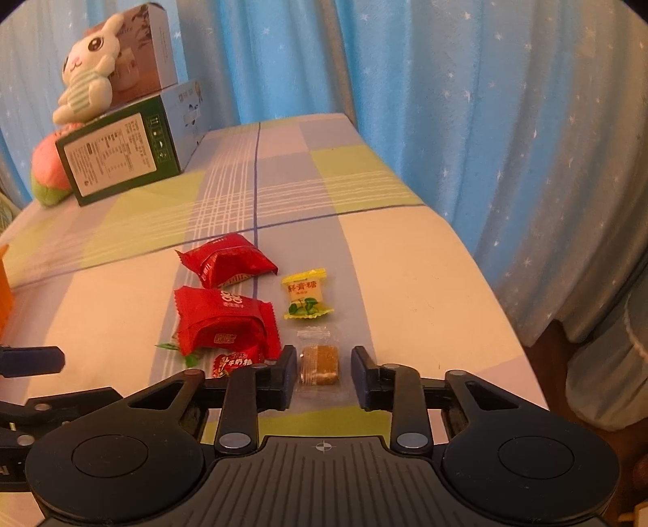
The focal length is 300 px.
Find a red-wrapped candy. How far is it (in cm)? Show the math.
Position in the image: (226, 260)
Opposite edges: (221, 237), (232, 284)
Size in pixels = √((232 − 221)² + (284 − 237)²) = 48 px
True size ≈ 3.6 cm
Depth = focal length × true size ÷ size in pixels = 300 × 3.6 ÷ 48 = 22.5 cm
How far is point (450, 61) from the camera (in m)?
0.458
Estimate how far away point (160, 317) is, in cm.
20.8
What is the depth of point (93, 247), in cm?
28.5
